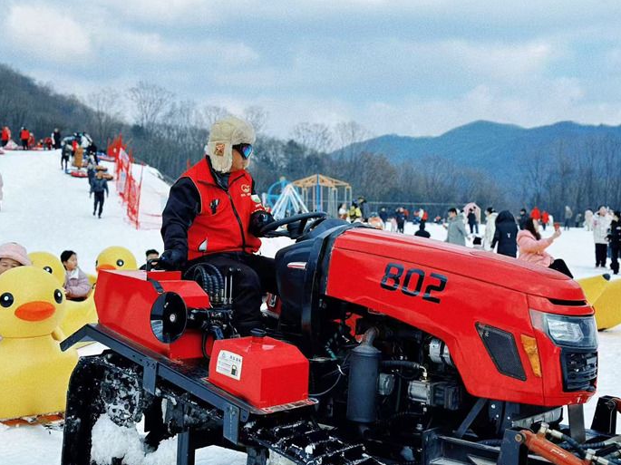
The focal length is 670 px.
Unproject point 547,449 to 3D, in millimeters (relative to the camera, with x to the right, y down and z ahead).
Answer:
(922, 844, 2620)

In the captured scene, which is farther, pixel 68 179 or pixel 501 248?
pixel 68 179

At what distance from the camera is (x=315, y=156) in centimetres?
7058

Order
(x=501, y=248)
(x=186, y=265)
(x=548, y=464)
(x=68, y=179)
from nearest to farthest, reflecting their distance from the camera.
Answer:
(x=548, y=464)
(x=186, y=265)
(x=501, y=248)
(x=68, y=179)

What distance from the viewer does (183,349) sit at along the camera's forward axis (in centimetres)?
354

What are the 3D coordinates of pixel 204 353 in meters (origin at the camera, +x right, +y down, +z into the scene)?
(-0.56, 0.65, 3.58)

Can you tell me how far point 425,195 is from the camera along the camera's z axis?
63.4m

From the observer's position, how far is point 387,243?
3371 millimetres

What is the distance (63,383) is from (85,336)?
1735 mm

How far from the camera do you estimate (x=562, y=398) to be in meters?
2.81

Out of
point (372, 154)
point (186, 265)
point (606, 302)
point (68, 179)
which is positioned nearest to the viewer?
point (186, 265)

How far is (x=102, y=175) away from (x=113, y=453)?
23.4 metres

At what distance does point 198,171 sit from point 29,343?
2.54m

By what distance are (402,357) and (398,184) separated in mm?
67346

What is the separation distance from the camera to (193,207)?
12.8ft

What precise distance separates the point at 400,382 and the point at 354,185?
208 ft

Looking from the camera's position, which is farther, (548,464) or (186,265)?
(186,265)

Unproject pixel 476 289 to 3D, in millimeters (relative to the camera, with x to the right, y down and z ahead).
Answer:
(726, 250, 2948)

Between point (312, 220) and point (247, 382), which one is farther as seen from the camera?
point (312, 220)

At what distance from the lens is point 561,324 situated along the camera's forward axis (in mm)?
2862

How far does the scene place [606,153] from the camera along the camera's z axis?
2794 inches

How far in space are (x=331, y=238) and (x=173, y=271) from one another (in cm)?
93

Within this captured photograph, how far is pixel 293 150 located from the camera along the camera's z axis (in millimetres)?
69774
